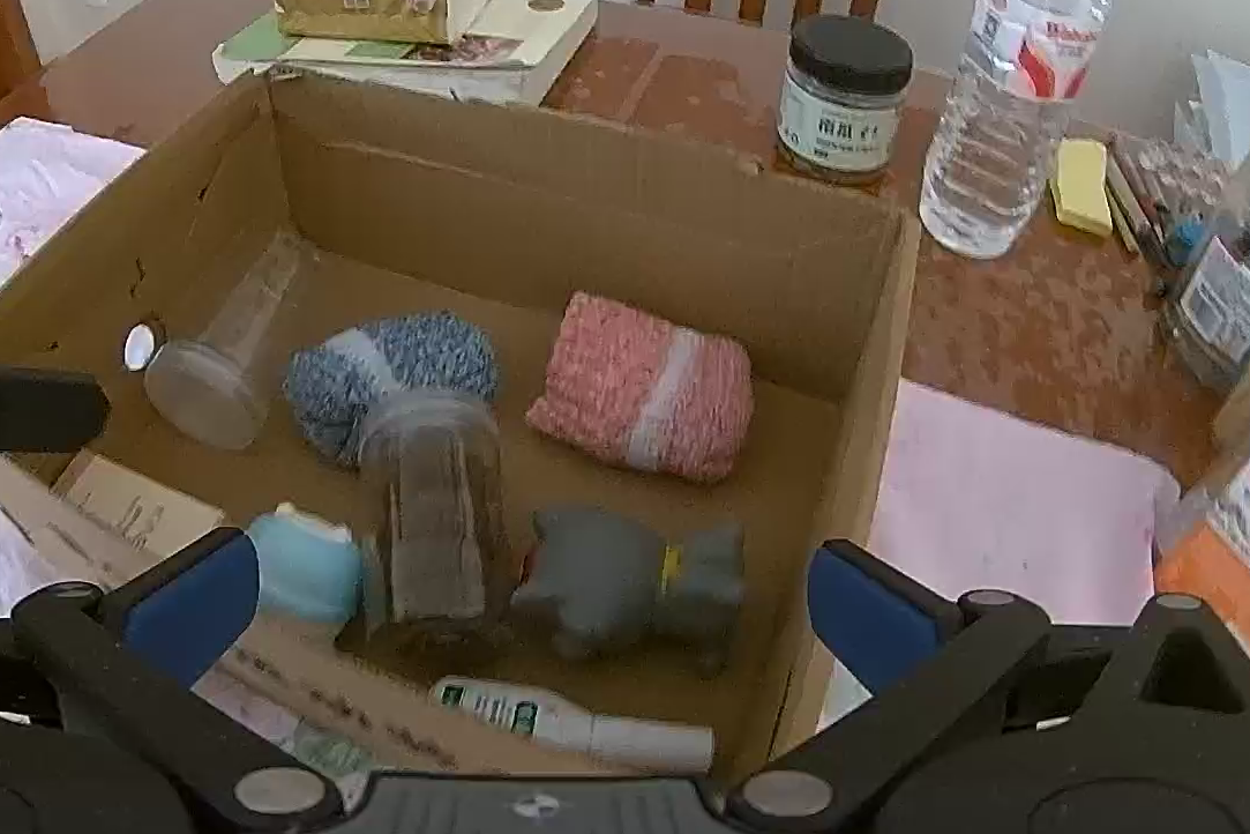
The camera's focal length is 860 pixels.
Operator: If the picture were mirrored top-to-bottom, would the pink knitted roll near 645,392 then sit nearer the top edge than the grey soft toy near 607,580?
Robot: no
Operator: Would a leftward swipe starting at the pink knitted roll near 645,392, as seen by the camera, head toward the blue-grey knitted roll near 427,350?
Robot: yes
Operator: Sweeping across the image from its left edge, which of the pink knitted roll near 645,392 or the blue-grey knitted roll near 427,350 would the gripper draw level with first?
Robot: the blue-grey knitted roll
